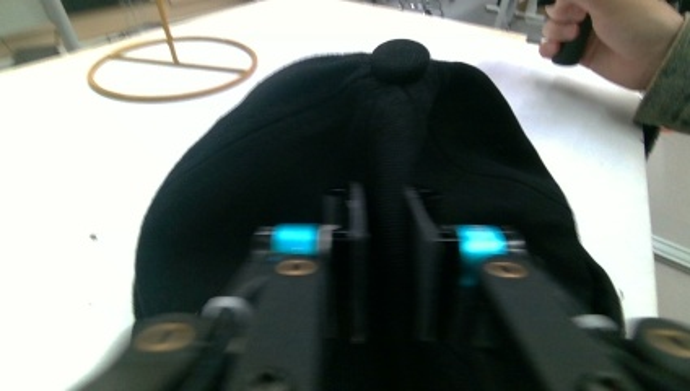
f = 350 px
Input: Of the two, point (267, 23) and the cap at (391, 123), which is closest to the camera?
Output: The cap at (391, 123).
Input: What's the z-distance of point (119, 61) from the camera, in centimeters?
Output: Approximately 36.0 cm.
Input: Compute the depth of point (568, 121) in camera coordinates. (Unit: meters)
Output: Approximately 0.302 m.
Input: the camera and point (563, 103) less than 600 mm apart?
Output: Yes.
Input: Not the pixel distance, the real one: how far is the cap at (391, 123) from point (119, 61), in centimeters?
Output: Approximately 36.1 cm.
